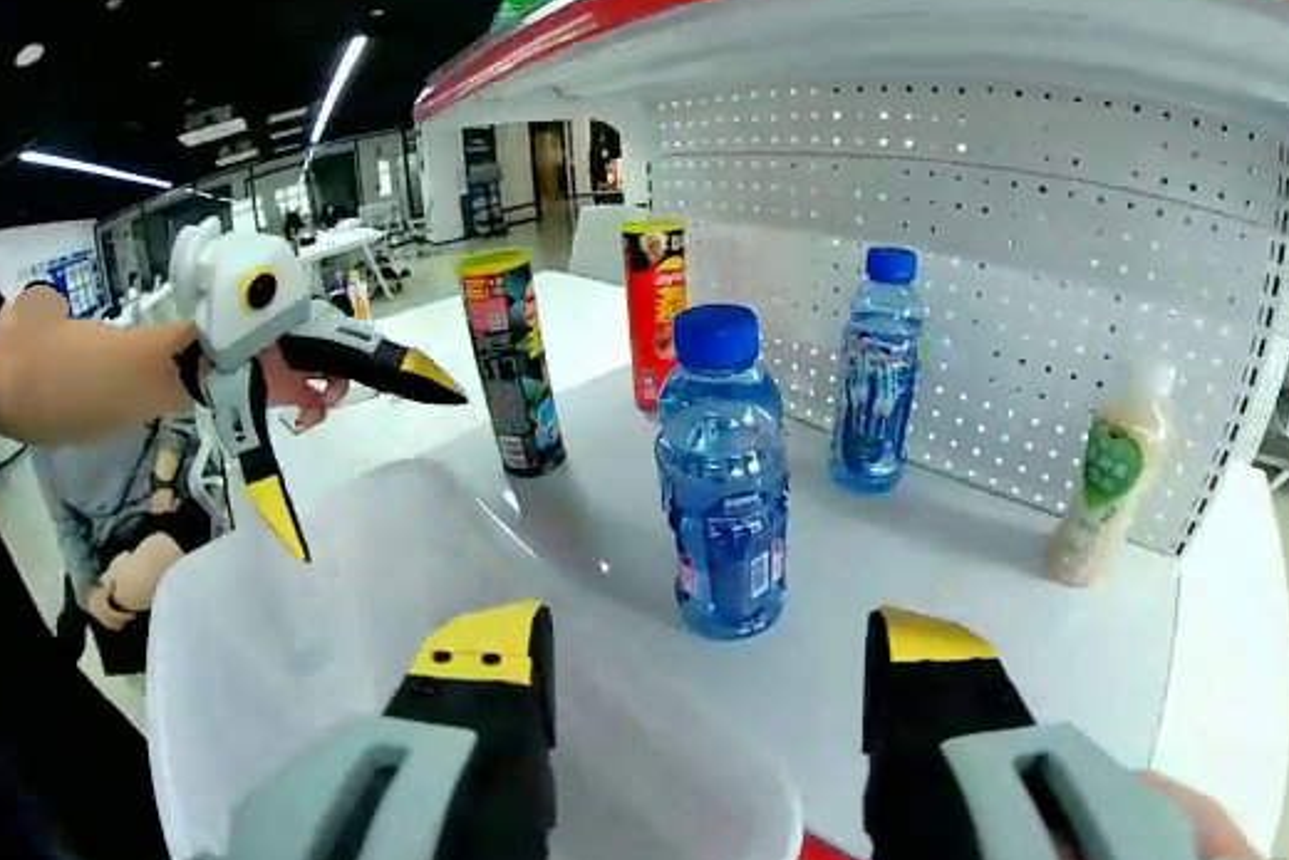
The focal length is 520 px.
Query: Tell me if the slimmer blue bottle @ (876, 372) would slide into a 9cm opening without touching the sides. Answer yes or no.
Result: Yes.
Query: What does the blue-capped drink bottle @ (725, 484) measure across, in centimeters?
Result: About 6.4cm.
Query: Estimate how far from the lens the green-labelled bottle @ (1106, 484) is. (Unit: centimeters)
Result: About 27.3cm.
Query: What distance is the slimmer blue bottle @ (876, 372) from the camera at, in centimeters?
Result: About 38.9cm.
